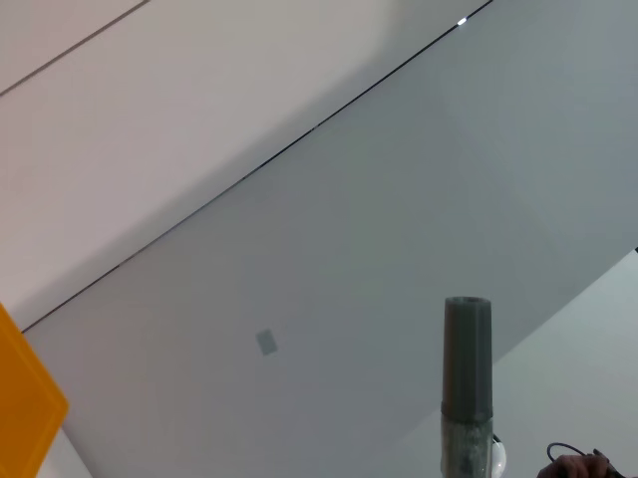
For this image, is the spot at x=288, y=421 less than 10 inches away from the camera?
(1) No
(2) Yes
1
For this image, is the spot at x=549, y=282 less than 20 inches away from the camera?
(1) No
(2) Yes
1
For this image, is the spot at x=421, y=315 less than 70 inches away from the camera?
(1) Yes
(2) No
1
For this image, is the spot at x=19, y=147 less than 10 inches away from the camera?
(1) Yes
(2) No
2
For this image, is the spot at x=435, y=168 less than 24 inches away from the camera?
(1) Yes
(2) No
2
